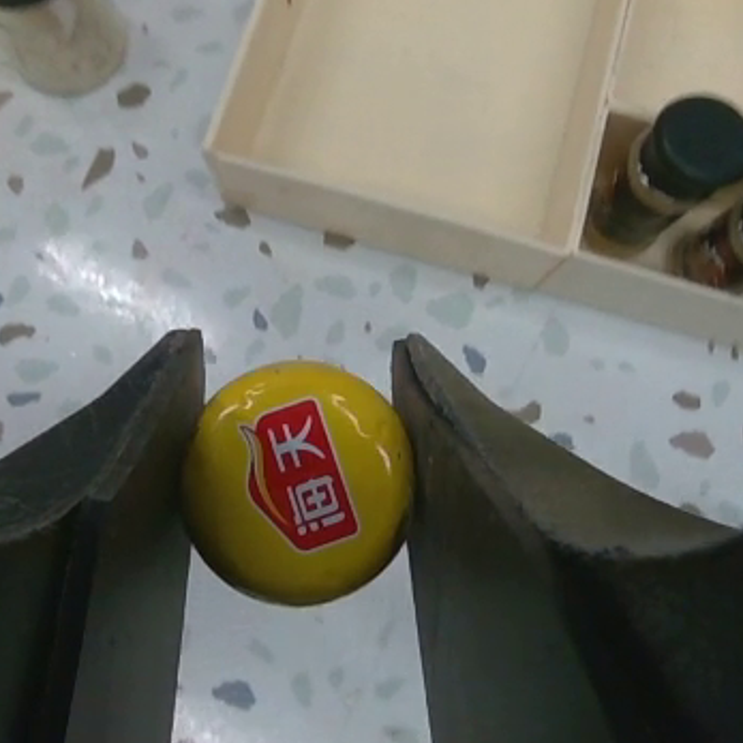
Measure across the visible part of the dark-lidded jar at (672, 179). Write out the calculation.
Physical span ≈ 3.6 cm
Opposite edges: (640, 134), (691, 206)
Span in pixels = √((691 − 640)² + (206 − 134)²) = 88 px
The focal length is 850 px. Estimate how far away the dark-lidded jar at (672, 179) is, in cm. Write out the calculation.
Depth = focal length × physical span / span in pixels = 850 × 3.6 / 88 = 34.8 cm
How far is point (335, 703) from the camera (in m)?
0.377
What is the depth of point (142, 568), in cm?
8.9
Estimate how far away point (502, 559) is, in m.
0.064
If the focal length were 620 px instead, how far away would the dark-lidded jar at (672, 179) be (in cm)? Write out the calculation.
Depth = focal length × physical span / span in pixels = 620 × 3.6 / 88 = 25.4 cm
